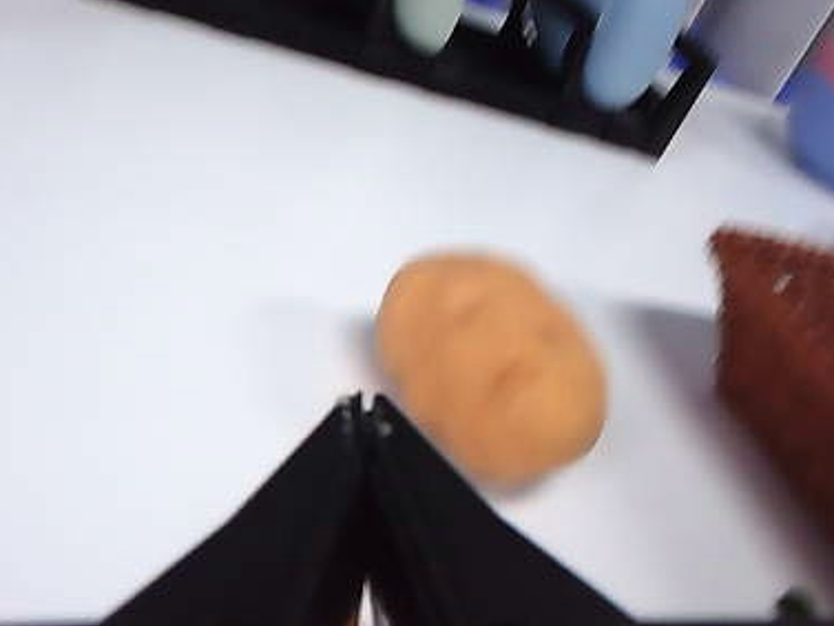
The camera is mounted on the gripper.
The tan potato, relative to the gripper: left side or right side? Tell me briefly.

With the gripper as reference, the tan potato sits to the right.

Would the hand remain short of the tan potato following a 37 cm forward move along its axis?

No

